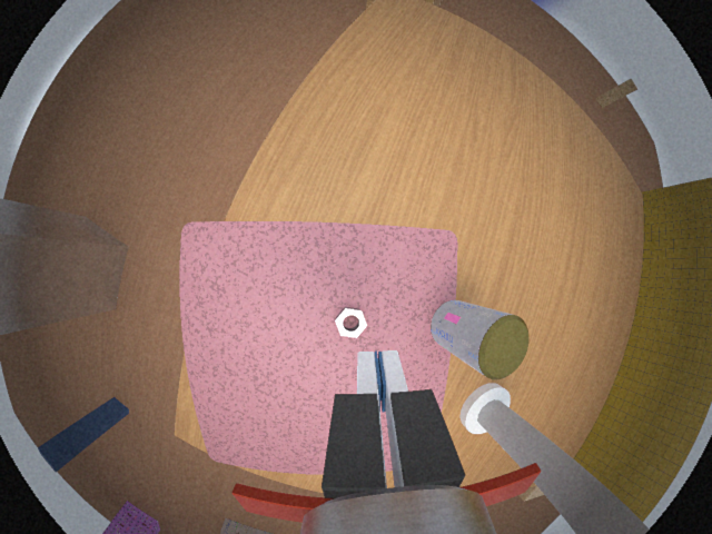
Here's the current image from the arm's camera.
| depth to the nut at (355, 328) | 29 centimeters |
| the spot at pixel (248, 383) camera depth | 28 centimeters |
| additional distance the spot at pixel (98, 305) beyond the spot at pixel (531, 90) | 36 centimeters |
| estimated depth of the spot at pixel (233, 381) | 28 centimeters |
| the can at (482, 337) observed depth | 19 centimeters |
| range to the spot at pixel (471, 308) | 25 centimeters |
